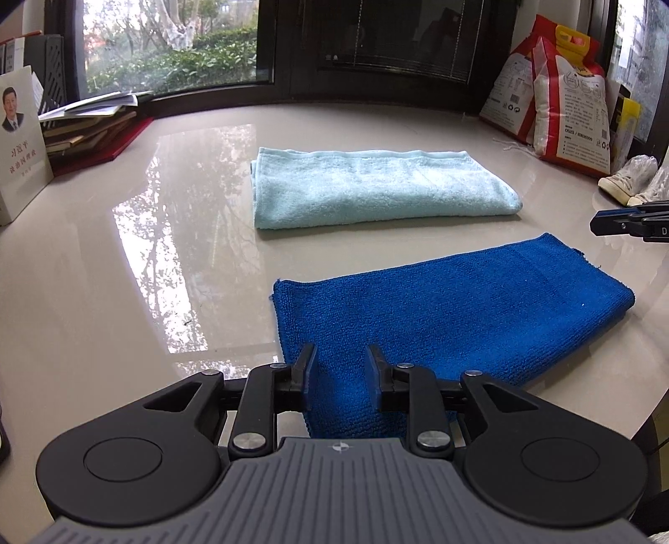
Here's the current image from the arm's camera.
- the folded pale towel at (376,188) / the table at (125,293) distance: 0.24 m
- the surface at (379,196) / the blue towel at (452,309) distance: 0.13 m
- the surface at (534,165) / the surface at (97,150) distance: 0.89 m
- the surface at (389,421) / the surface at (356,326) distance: 0.07 m
